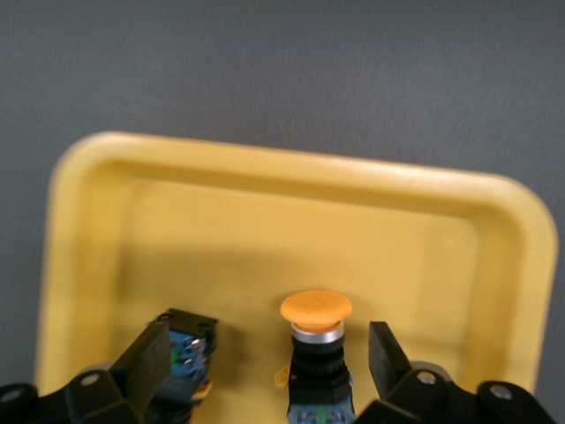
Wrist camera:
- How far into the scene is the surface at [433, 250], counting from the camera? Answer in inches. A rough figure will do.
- 8 in.
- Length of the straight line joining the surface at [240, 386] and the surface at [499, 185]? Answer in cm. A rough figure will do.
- 19 cm.
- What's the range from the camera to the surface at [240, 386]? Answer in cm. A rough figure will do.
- 21 cm.
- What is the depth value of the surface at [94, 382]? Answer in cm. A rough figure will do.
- 10 cm.
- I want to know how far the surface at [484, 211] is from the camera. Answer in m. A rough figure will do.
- 0.18 m.
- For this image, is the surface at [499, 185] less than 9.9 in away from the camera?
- Yes.
